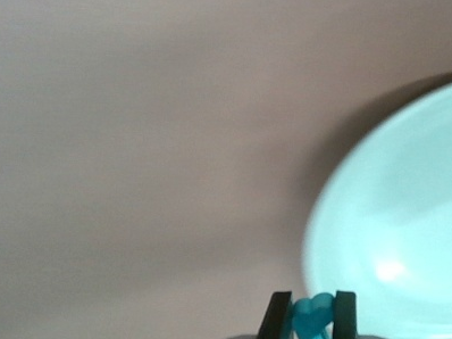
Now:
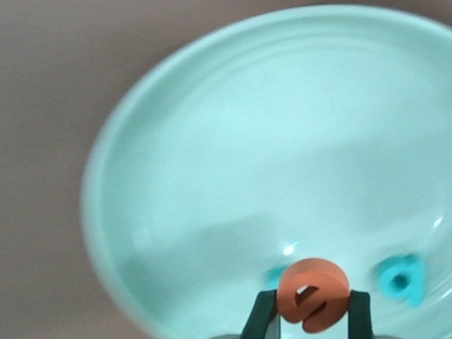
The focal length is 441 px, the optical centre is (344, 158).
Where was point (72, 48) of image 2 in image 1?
[286, 102]
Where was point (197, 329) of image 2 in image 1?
[364, 331]
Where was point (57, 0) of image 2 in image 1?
[281, 65]
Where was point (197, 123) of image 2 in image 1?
[384, 158]
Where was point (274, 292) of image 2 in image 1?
on the gripper
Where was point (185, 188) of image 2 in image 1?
[365, 212]
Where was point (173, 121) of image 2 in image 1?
[367, 158]
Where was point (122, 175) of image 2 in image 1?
[325, 206]
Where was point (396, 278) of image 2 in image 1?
out of view
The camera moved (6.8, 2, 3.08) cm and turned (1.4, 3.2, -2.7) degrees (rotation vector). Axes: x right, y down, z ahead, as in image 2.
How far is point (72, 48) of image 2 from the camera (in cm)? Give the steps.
In image 1: (286, 102)
Lens distortion: small
Without the rotation = (286, 102) rotated by (-1.4, -3.2, 2.7) degrees = (263, 109)
Disparity in x = 263 − 72 = 191 px
Pixels from centre = 263 − 344 = -81 px
Depth = (focal length × move right − pixels from centre × move ahead) / disparity = (441 × 6.8 − (-81) × 3.08) / 191 = (2998.8 − (-249.48)) / 191 = 3248.28 / 191 = 17.0 cm
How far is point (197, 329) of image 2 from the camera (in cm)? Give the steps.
In image 1: (364, 331)
Lens distortion: small
Without the rotation = (364, 331) rotated by (-1.4, -3.2, 2.7) degrees = (331, 344)
Disparity in x = 331 − 197 = 134 px
Pixels from centre = 331 − 344 = -13 px
Depth = (focal length × move right − pixels from centre × move ahead) / disparity = (441 × 6.8 − (-13) × 3.08) / 134 = (2998.8 − (-40.04)) / 134 = 3038.84 / 134 = 22.7 cm
